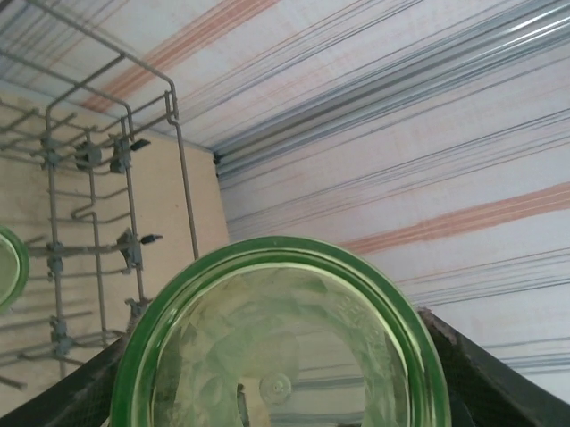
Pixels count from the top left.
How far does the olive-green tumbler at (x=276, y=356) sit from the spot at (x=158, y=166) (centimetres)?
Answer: It comes to 51.0 cm.
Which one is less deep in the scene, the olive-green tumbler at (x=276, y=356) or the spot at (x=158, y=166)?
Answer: I'd say the olive-green tumbler at (x=276, y=356).
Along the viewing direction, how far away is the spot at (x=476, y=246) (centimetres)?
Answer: Depth: 54.5 cm.
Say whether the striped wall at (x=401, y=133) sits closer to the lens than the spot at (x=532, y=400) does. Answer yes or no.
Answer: No.
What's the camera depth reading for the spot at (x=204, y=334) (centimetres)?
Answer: That's 9.4 cm.
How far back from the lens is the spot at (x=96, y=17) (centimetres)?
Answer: Somewhere near 34.8 cm.
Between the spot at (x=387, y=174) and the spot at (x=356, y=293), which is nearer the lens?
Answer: The closer one is the spot at (x=356, y=293).
